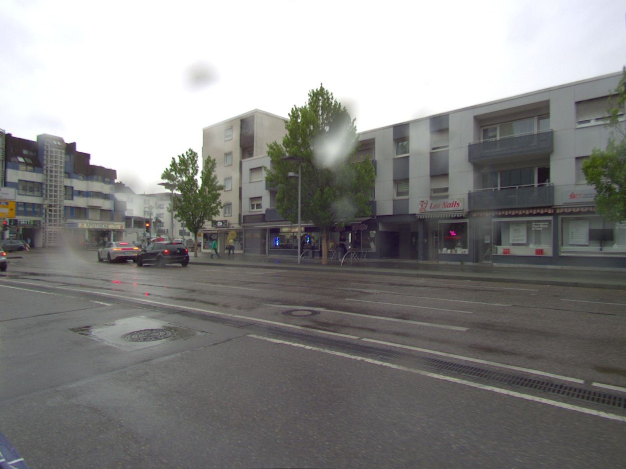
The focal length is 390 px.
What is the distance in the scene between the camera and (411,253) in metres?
28.4

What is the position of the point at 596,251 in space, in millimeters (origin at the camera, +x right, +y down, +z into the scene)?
(13894, 824, 19948)

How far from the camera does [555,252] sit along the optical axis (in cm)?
2069

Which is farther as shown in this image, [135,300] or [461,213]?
[461,213]

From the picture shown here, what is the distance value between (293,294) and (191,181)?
83.3 feet

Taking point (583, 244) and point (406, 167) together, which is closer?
point (583, 244)

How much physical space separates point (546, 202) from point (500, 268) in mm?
4149

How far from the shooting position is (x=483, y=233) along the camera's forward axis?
2456 cm

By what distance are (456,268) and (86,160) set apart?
68563 mm

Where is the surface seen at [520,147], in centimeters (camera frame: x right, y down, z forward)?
(1108, -453, 2151)

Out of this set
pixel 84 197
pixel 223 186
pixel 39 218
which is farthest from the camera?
pixel 84 197

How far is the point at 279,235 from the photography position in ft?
112

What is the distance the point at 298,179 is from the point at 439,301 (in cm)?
1423

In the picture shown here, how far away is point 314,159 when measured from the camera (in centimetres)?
2269

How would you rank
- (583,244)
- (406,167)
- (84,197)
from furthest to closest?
(84,197) > (406,167) > (583,244)

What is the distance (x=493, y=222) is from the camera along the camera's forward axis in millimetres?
22703

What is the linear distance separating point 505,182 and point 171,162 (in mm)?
26582

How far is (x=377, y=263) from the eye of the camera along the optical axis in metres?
27.9

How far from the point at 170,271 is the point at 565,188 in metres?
21.0

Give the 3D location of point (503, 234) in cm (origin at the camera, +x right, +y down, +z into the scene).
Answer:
(1233, 1, 2597)

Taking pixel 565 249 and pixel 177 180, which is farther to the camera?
pixel 177 180

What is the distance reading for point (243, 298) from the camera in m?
10.5

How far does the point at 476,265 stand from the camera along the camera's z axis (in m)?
23.4
